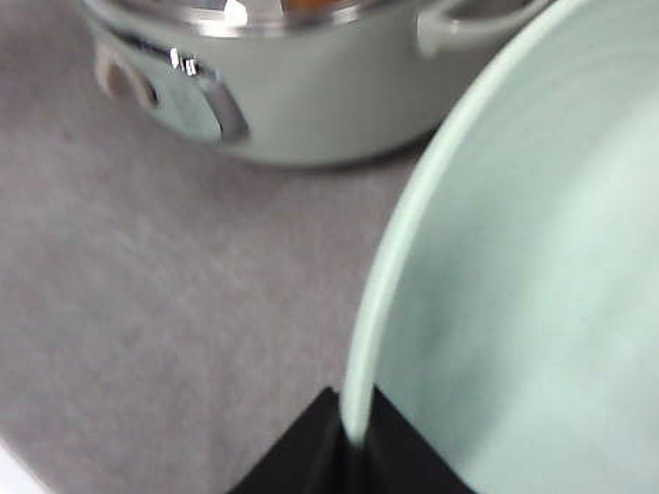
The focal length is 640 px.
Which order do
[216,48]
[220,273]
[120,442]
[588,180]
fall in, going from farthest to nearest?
[220,273] → [120,442] → [216,48] → [588,180]

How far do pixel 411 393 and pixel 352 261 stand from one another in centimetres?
23.0

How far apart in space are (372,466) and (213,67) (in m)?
0.234

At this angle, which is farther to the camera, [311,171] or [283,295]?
[311,171]

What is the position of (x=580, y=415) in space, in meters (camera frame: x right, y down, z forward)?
(0.067, 0.045, 0.169)

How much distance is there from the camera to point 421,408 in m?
0.141

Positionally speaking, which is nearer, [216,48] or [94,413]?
[216,48]

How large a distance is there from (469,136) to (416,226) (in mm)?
29

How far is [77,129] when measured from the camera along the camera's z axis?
1.412ft

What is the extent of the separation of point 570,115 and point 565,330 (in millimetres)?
56

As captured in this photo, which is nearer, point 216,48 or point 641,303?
point 641,303

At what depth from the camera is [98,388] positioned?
0.361 metres

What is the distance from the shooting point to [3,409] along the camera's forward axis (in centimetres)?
36.4

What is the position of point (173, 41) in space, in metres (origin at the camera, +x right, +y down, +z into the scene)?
(-0.068, -0.090, 0.288)

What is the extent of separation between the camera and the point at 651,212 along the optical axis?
6.59 inches

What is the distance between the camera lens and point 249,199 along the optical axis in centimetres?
39.3

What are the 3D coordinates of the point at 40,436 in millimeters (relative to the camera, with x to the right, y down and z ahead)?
(-157, 103, 355)

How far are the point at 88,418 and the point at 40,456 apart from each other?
0.102ft

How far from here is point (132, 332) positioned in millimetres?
371

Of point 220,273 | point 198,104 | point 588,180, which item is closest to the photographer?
point 588,180

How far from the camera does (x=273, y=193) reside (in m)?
0.392

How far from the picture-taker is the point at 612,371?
17.2cm

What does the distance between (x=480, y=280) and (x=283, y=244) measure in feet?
0.780
